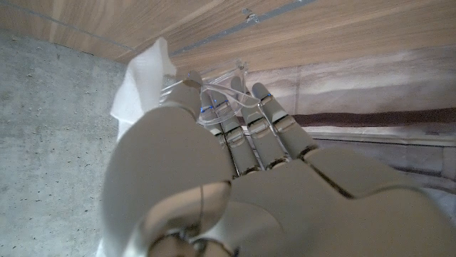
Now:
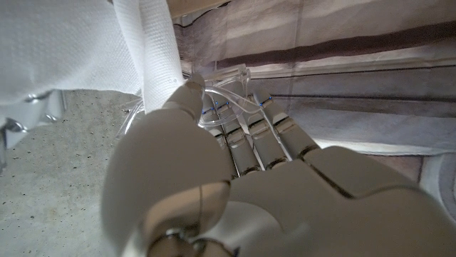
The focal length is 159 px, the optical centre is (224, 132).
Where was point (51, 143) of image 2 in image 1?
[71, 186]
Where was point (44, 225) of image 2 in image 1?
out of view
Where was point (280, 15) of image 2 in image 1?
[281, 89]
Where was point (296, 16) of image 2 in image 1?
[294, 91]
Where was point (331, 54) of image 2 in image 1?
[325, 124]
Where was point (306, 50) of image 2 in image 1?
[304, 118]
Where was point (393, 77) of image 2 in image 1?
[378, 149]
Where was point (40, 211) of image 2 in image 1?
out of view
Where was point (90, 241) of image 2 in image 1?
out of view
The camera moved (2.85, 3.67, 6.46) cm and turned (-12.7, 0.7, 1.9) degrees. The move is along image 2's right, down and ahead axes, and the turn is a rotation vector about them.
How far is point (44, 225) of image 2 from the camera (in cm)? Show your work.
In image 1: out of view, so can't triangulate
Depth by eye ≈ 60.6 cm
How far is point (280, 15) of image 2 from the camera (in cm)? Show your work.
In image 1: (281, 89)
Lens distortion: small, but non-square pixels can throw off triangulation
Depth by eye ≈ 43.3 cm
